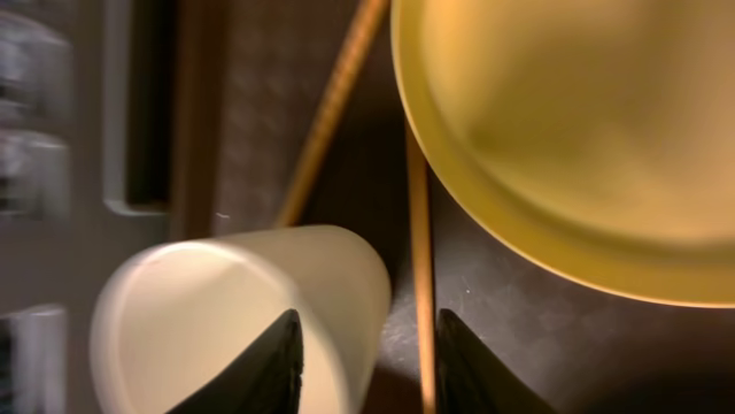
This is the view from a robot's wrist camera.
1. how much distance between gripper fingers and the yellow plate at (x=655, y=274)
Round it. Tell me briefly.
10 cm from the fingertips.
